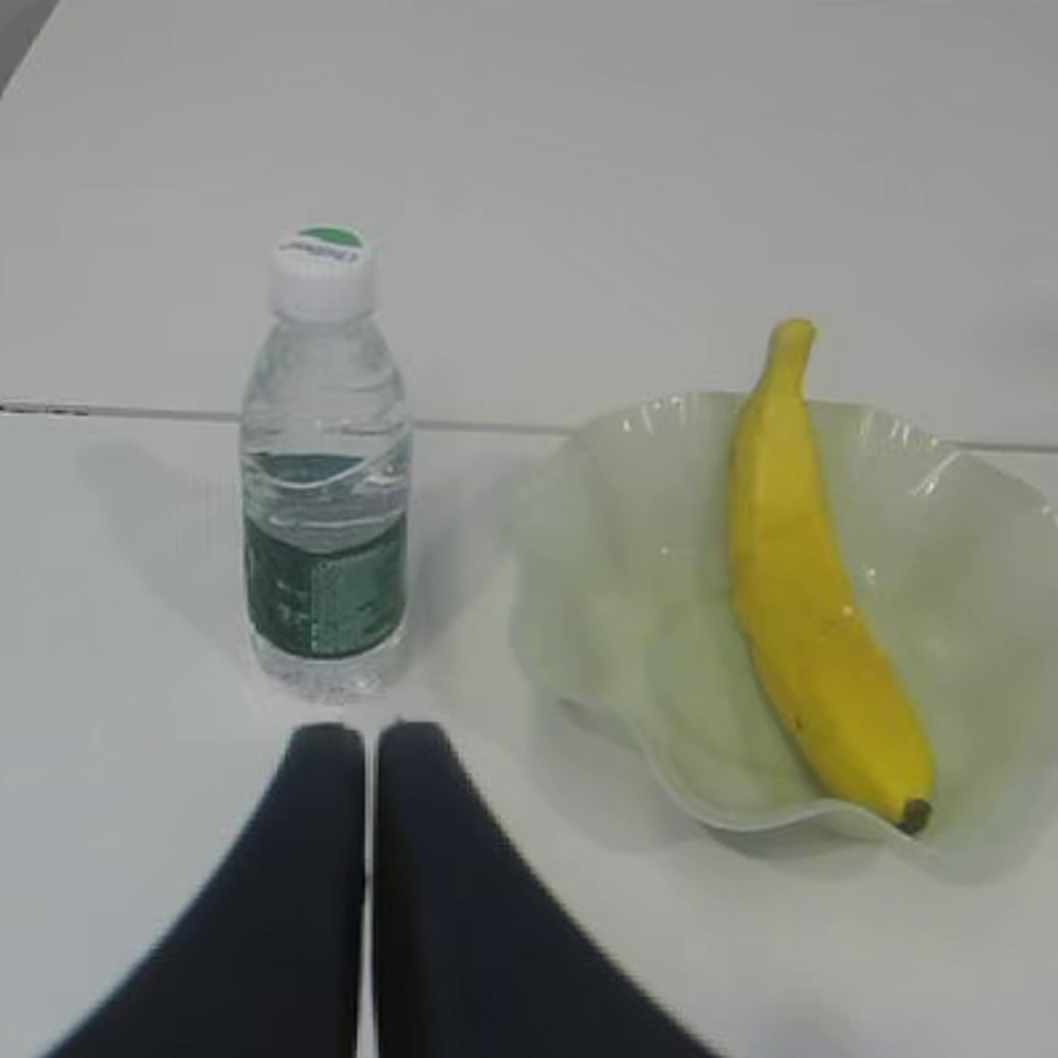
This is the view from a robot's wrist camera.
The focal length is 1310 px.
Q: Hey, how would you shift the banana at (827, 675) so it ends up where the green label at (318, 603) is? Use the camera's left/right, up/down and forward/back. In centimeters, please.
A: left: 17.1 centimeters, up: 2.4 centimeters, back: 0.4 centimeters
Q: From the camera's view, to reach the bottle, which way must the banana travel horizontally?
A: left
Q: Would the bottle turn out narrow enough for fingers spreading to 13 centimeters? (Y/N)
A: Y
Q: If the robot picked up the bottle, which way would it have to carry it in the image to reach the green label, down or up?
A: down
